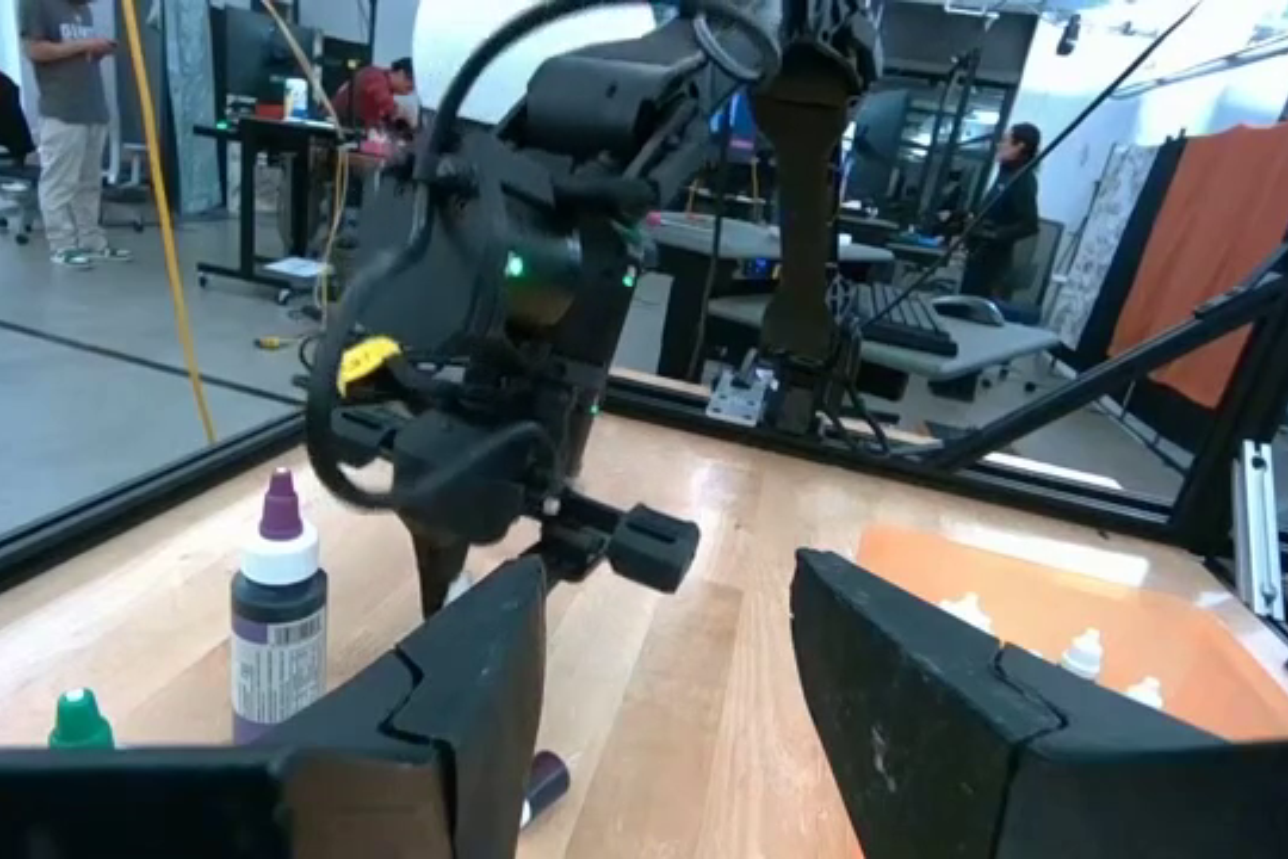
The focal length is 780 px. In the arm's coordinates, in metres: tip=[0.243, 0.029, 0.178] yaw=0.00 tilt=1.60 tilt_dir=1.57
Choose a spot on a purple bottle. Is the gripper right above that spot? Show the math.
Purple bottle: at (275, 623)
Spot straight below the gripper: below the picture
Offset right in the picture ≈ -0.107 m
Offset up in the picture ≈ 0.145 m
Picture right, in the arm's axes = (cos(yaw), sin(yaw)) = (cos(0.00), sin(0.00)) = (1.000, 0.000)
Picture up, in the arm's axes = (-sin(yaw), cos(yaw)) = (0.000, 1.000)
Move = offset right * picture right + offset up * picture up = -0.107 * (1.000, 0.000) + 0.145 * (0.000, 1.000) = (-0.107, 0.145) m
Target = tip + move = (0.243, 0.029) + (-0.107, 0.145) = (0.136, 0.174) m
Length of the move = sqrt((-0.107)^2 + 0.145^2) = 0.180 m
Lined up (within 0.02 m)? 0.180 >= 0.02, so no
